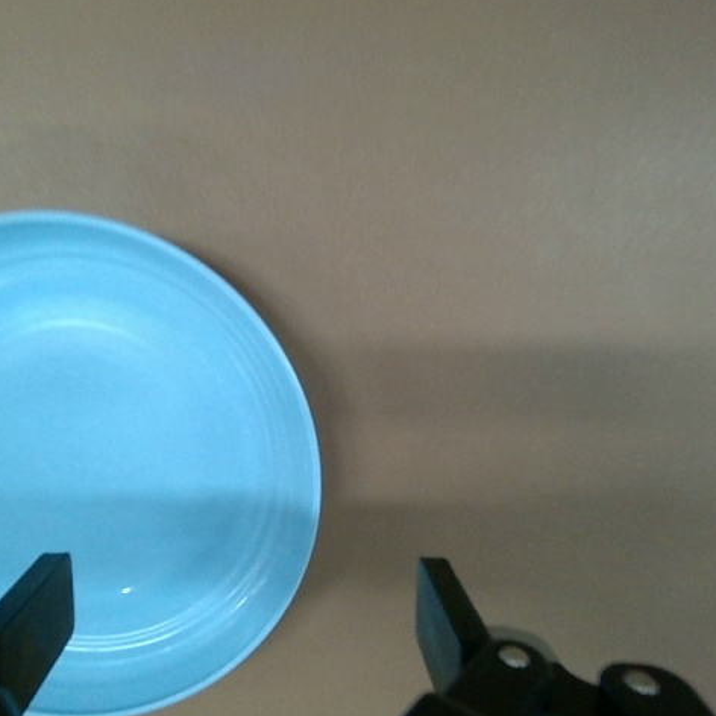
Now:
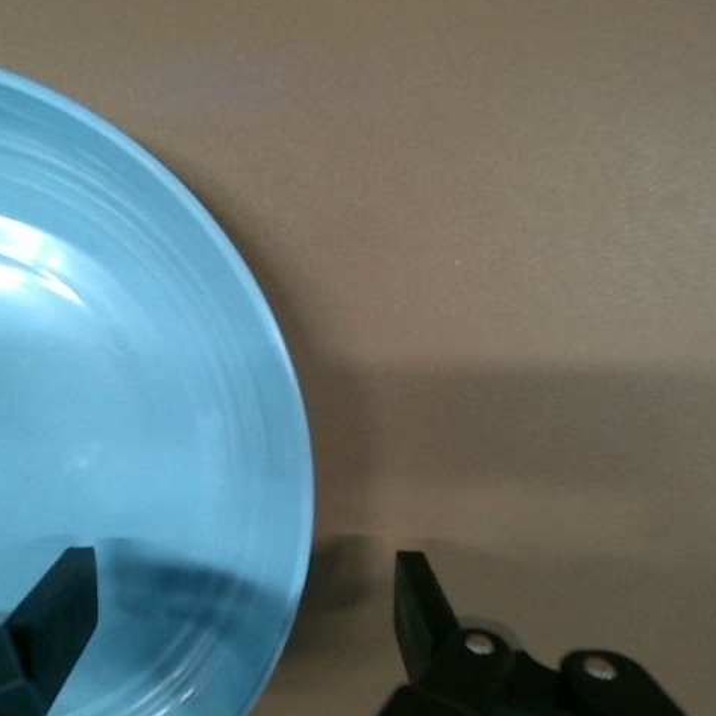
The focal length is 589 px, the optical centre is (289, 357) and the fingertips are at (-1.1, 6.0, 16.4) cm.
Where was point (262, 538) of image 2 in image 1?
[289, 473]
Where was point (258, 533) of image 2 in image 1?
[286, 470]
